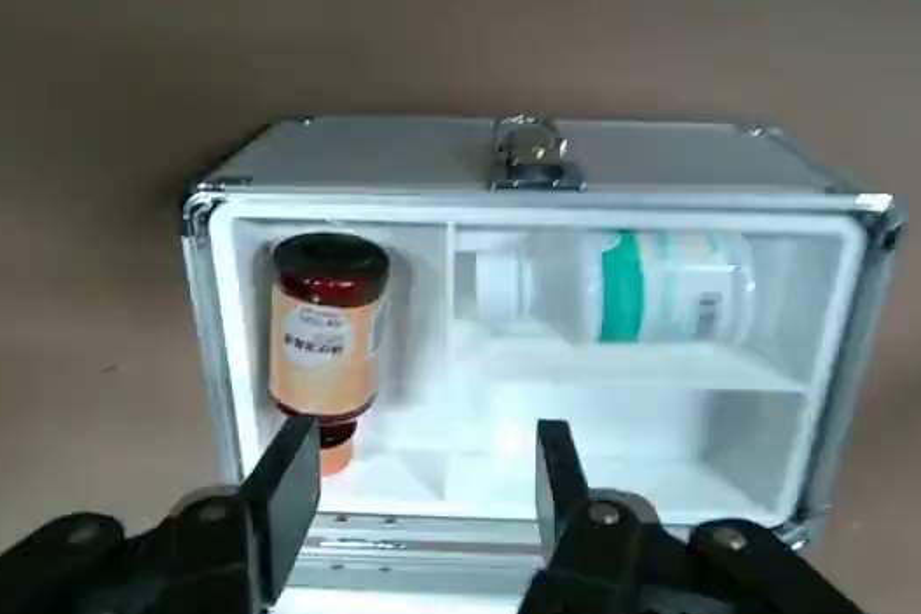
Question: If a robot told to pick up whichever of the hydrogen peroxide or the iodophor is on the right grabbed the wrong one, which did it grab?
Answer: the iodophor

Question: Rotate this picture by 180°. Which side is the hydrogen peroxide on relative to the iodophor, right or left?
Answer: left

